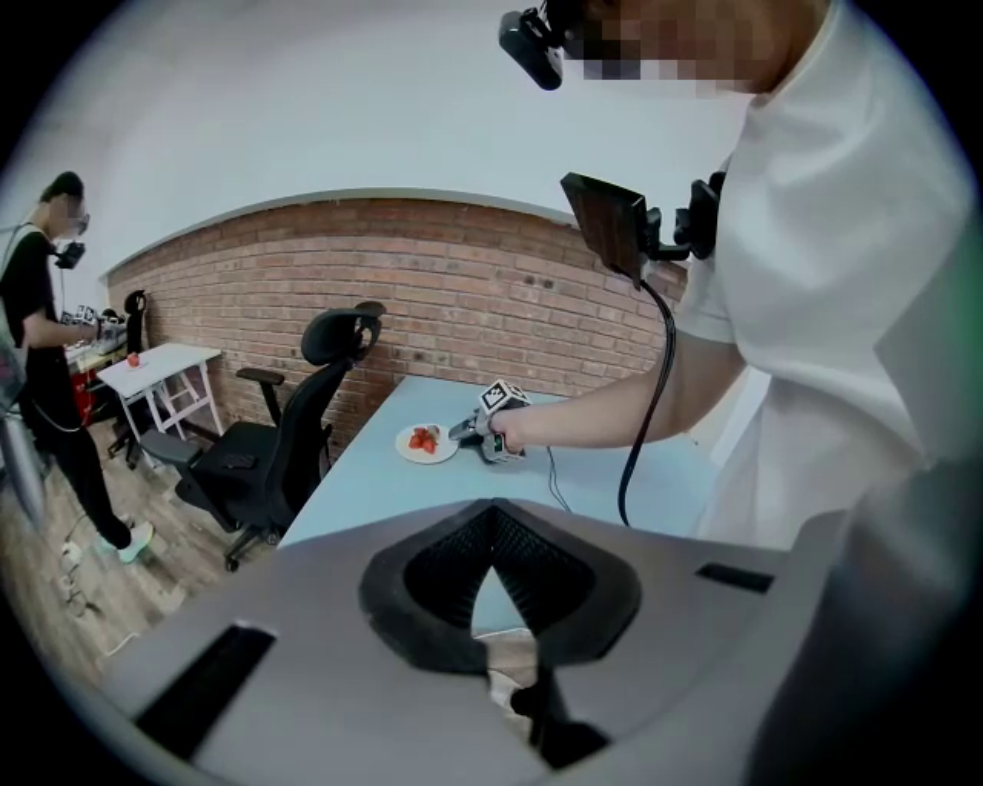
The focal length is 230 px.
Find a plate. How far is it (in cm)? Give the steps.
Position in the image: (446, 445)
Edge pixels: (395, 442), (458, 442)
Apparent size = 458 - 395 = 63 px
Physical size ~ 15.5 cm
Depth = focal length * physical size / apparent size = 230 * 15.5 / 63 = 56.6 cm
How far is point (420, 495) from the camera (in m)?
0.423
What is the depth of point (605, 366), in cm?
93.7
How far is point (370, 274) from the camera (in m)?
0.768
